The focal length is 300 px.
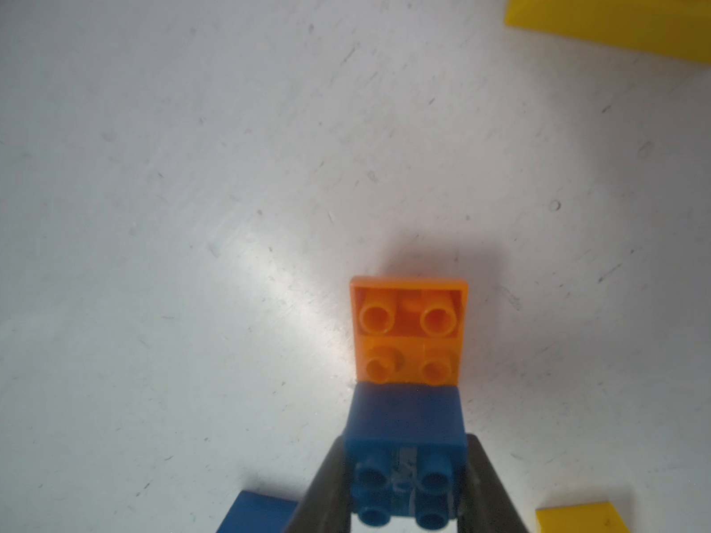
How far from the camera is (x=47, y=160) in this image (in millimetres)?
111

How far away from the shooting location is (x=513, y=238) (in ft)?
0.308

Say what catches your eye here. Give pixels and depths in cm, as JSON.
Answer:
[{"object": "stacked blue brick", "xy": [403, 411], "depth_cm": 8.1}]

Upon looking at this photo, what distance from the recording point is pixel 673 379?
0.313ft

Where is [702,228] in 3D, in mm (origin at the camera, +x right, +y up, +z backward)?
(110, 11, -85)

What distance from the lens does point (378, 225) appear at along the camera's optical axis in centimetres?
9.9

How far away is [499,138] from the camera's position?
0.088 metres

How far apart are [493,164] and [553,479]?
116mm

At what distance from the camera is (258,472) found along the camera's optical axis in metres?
0.129

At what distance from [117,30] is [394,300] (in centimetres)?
11.3

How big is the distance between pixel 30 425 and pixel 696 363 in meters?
0.263

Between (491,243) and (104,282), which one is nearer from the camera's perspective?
(491,243)

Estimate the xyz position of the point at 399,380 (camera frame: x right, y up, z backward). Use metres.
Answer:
(0.014, -0.033, -0.089)

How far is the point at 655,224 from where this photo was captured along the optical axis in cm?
8.7

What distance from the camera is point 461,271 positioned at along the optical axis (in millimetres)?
98

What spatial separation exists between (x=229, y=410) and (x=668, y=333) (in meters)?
0.164

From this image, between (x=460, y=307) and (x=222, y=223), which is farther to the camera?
(x=222, y=223)
